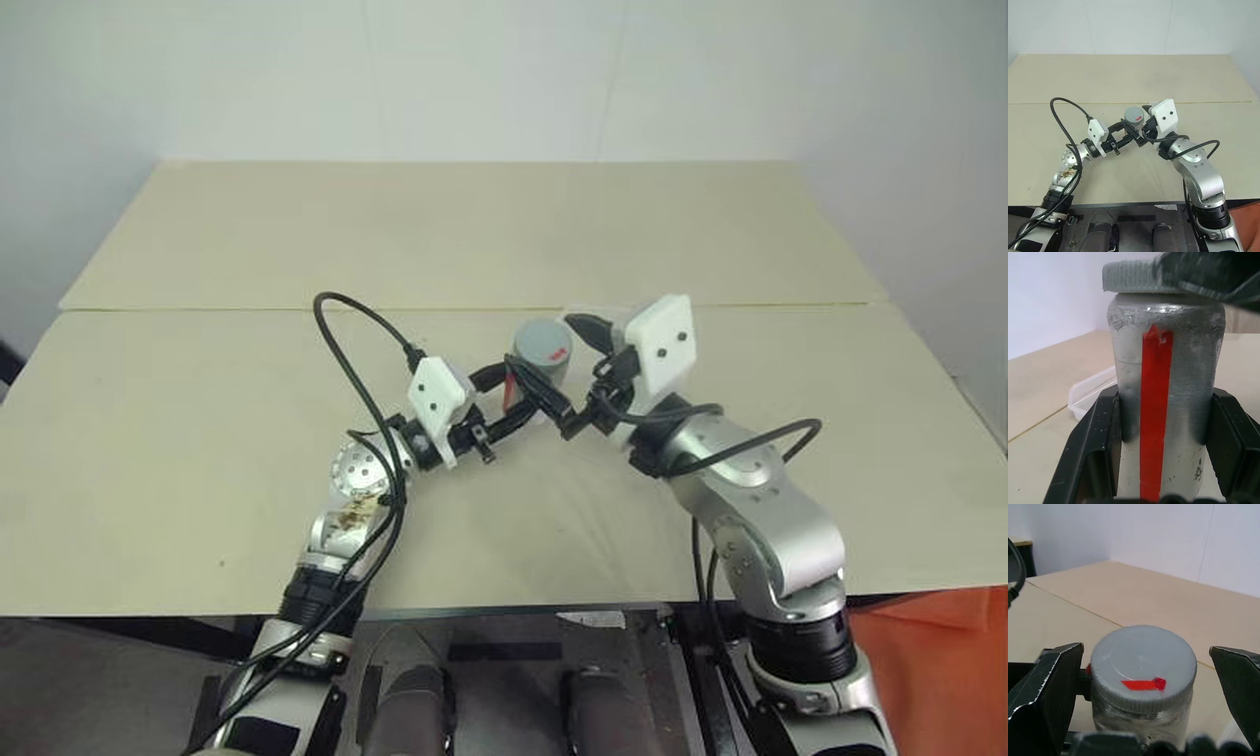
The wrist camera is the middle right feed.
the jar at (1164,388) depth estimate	2.7 inches
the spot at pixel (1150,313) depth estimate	2.4 inches
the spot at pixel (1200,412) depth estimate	3.0 inches
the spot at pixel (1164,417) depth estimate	2.9 inches
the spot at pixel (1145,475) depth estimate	3.3 inches
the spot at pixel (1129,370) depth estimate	2.9 inches
